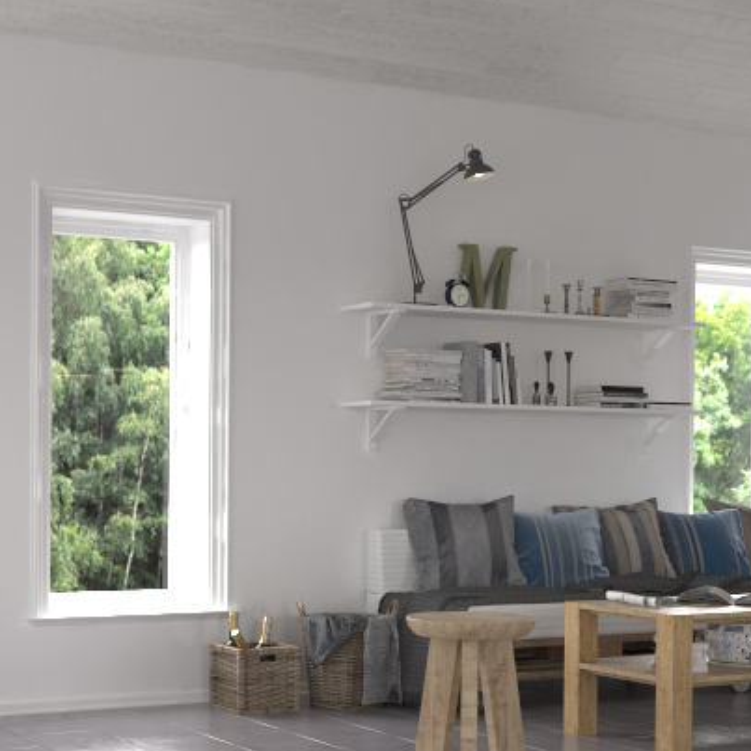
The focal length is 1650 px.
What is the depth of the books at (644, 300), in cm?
775.6
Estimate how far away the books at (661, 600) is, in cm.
602.6
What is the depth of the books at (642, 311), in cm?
774.0
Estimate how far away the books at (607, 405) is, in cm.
766.8
